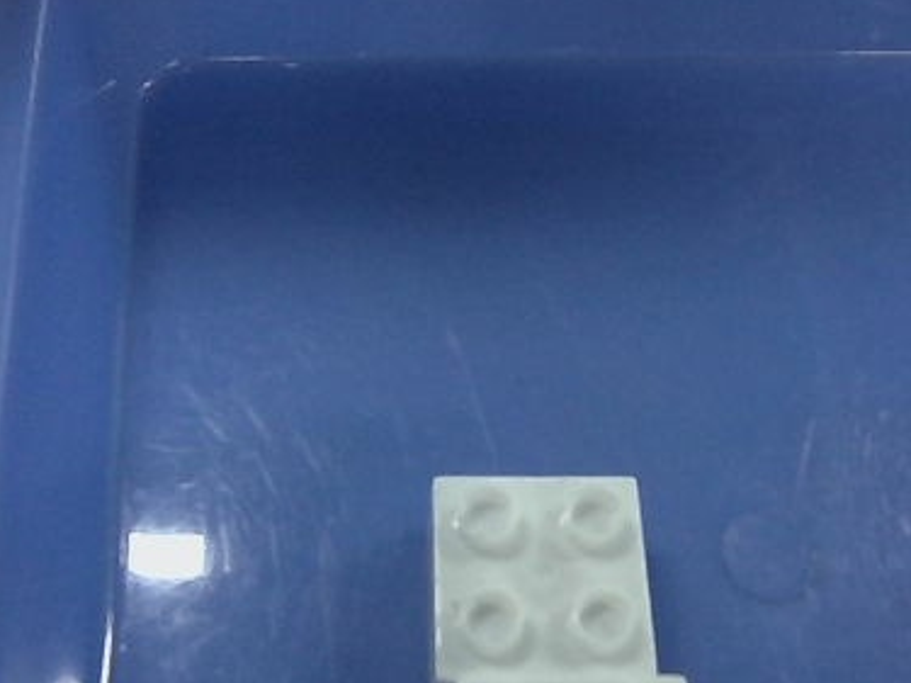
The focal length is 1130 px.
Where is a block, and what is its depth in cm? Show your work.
Position in the image: (538, 557)
Edge pixels: (436, 594), (647, 594)
Span in the image = 647 - 436 = 211 px
Physical span ≈ 3.1 cm
Distance from the camera = focal length * physical span / span in the image = 1130 * 3.1 / 211 = 16.6 cm
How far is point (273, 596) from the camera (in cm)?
18.4
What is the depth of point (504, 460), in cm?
19.9
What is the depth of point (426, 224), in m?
0.22
